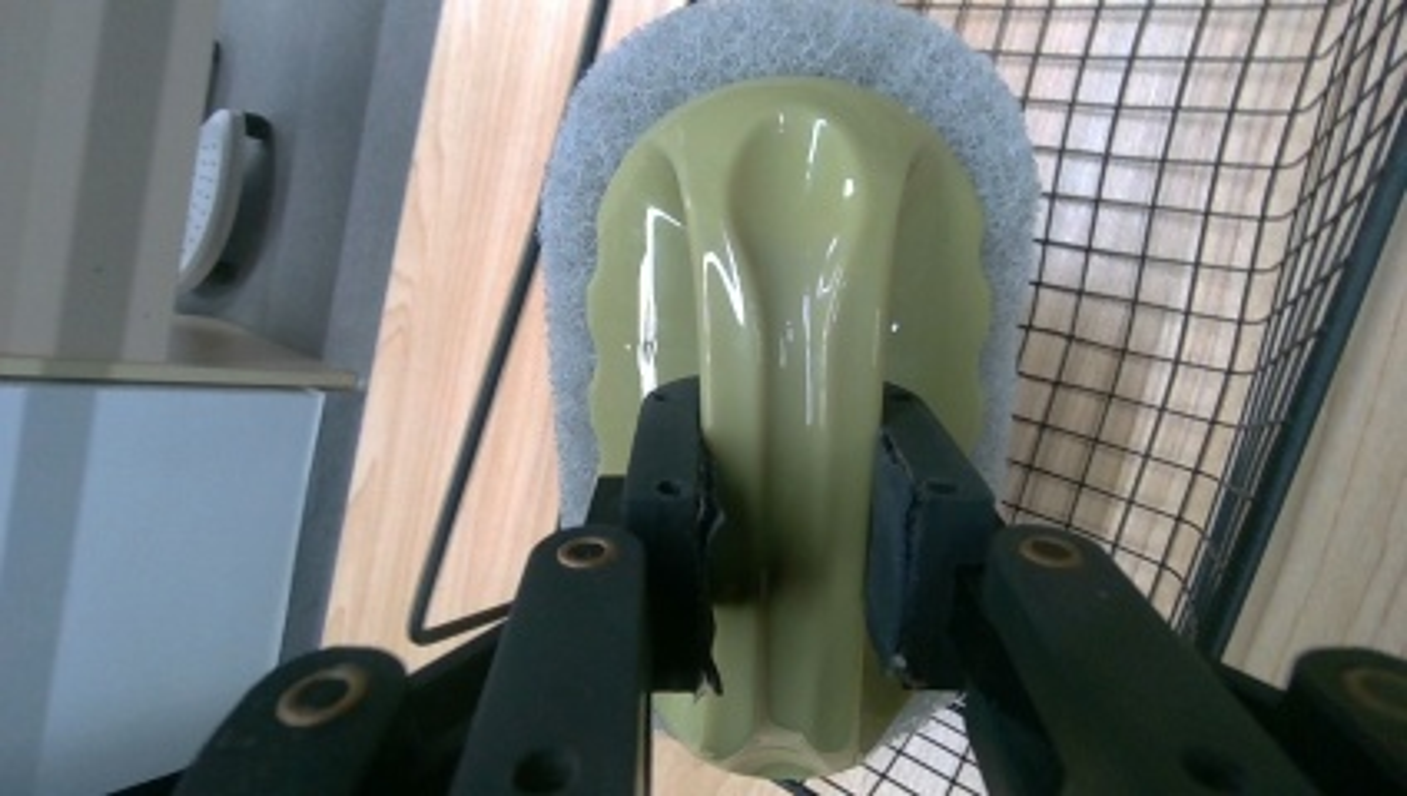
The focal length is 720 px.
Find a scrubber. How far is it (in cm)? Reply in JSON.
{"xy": [788, 197], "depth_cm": 8.5}
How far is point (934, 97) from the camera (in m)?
0.097
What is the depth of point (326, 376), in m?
1.362
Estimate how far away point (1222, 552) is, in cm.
18.3
